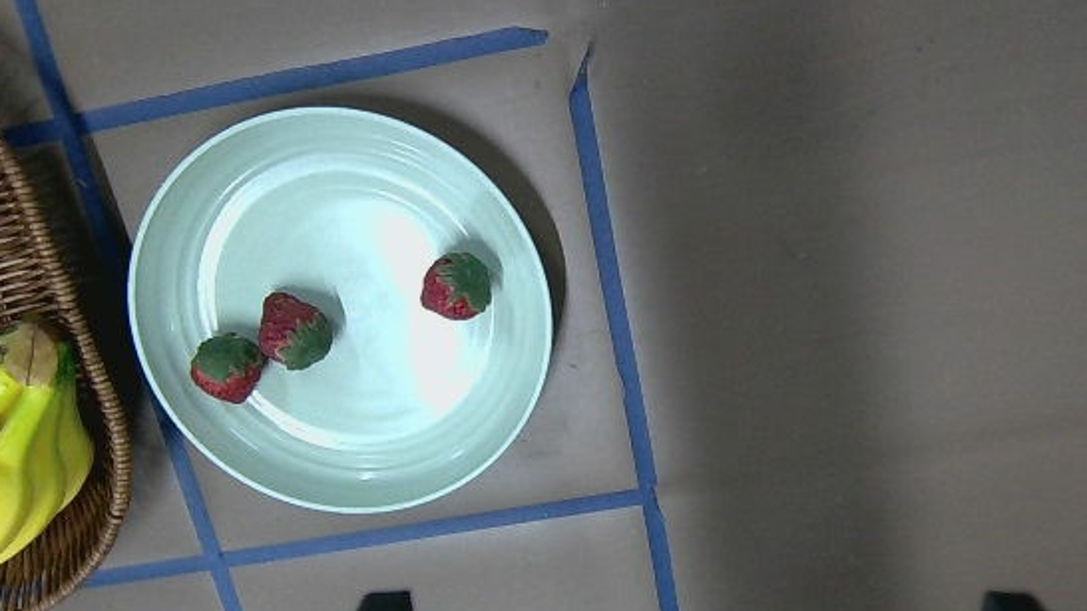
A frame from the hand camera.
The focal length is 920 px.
**15 cm wide hole, the plate at <355, 198> pass or not**
no

